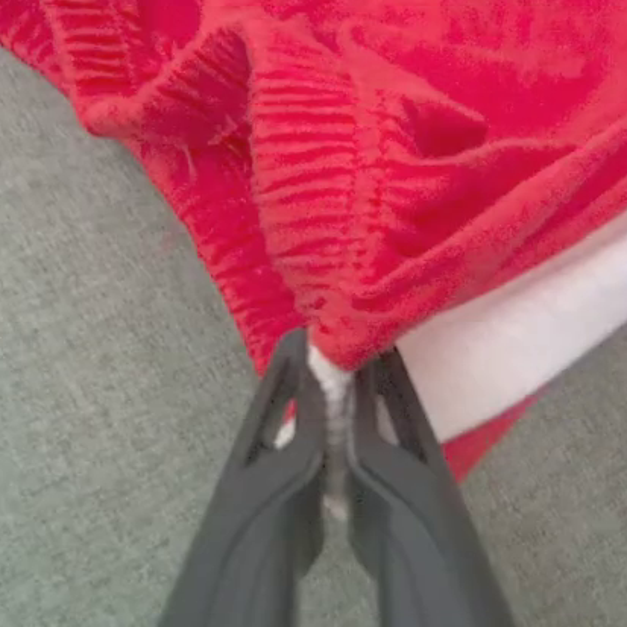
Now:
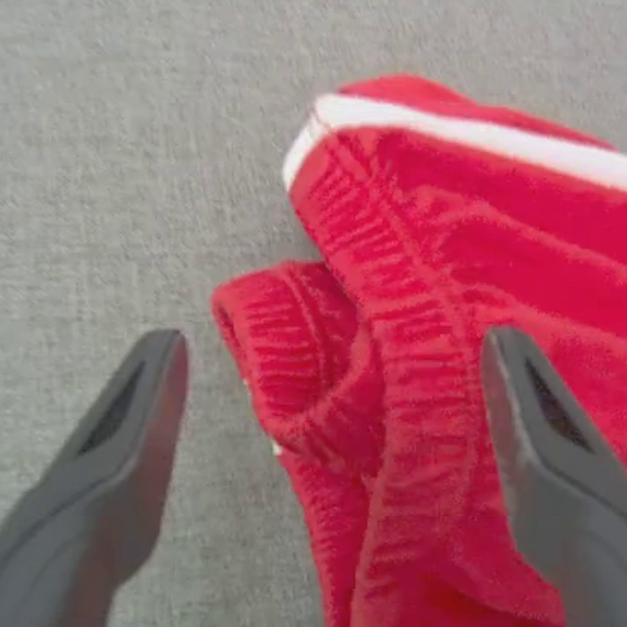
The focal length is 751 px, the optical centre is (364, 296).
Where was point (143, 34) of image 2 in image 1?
out of view
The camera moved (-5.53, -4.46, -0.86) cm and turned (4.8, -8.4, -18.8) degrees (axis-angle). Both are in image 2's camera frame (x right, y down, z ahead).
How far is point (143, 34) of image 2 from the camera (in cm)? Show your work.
Same point in image 1: out of view, so can't triangulate
Estimated depth ~ 21.9 cm
